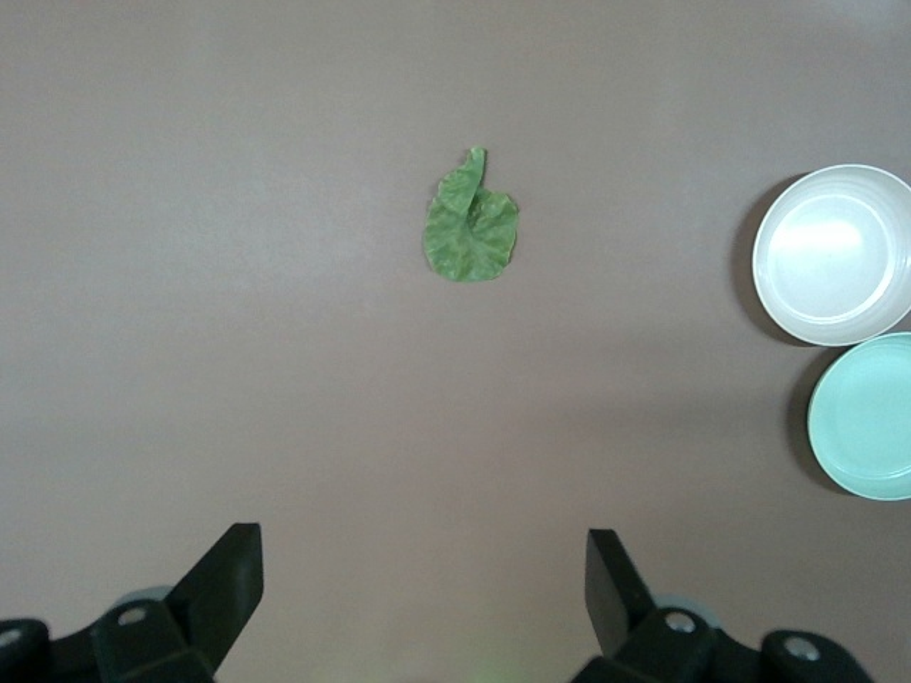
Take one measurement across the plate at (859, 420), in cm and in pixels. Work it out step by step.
Real span ≈ 17.4 cm
Edge pixels: (859, 346), (859, 494)
Span in the image = 494 - 346 = 148 px
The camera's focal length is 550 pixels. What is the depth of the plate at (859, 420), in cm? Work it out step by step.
Depth = focal length * real span / span in the image = 550 * 17.4 / 148 = 64.7 cm
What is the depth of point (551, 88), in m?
0.610
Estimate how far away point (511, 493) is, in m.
0.667
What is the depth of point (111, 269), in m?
0.641
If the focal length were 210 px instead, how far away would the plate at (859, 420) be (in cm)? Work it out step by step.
Depth = focal length * real span / span in the image = 210 * 17.4 / 148 = 24.7 cm
